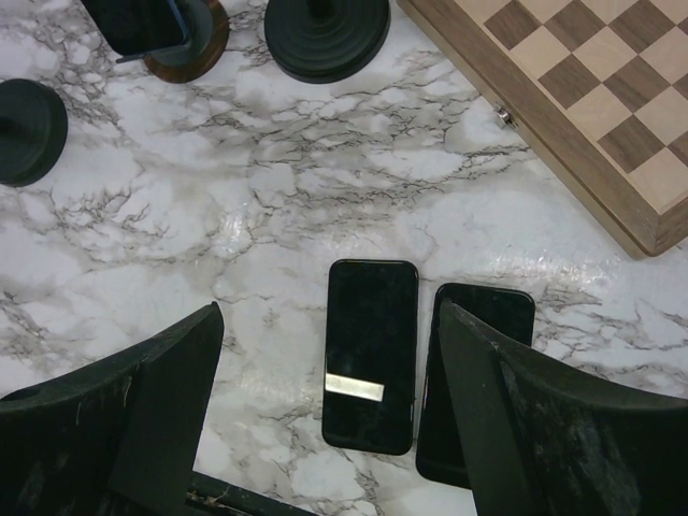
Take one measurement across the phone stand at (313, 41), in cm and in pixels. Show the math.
True size ~ 10.3 cm
Opposite edges: (267, 41), (383, 41)
Size in the image = 383 - 267 = 116 px
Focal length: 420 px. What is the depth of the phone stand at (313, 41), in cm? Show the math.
Distance from the camera = focal length * true size / size in the image = 420 * 10.3 / 116 = 37.3 cm
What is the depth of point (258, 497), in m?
0.344
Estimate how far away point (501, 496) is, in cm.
9.0
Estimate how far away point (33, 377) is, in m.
0.404
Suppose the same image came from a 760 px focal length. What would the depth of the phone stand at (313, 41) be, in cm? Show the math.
Distance from the camera = focal length * true size / size in the image = 760 * 10.3 / 116 = 67.5 cm
